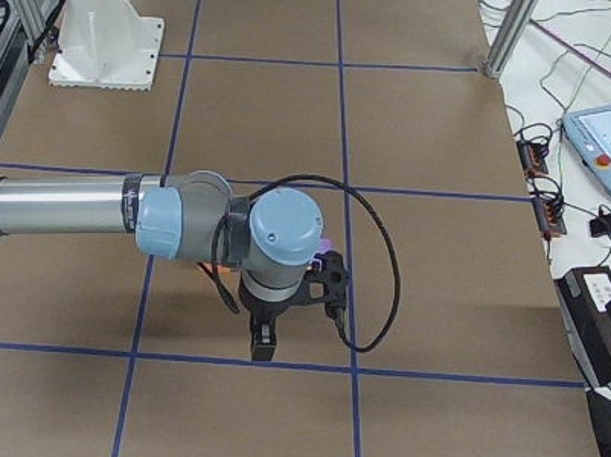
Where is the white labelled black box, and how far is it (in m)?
(585, 296), 1.134 m
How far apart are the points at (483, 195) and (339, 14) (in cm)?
67.2
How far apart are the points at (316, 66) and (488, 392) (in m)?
0.863
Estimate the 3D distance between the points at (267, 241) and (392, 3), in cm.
128.2
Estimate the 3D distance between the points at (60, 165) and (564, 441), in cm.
111.0
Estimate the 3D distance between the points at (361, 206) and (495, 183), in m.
0.311
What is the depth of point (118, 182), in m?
0.724
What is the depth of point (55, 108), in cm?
136.8
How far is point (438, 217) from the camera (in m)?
1.191
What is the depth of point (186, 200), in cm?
59.4
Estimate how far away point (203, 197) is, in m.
0.604
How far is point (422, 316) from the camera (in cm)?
106.4
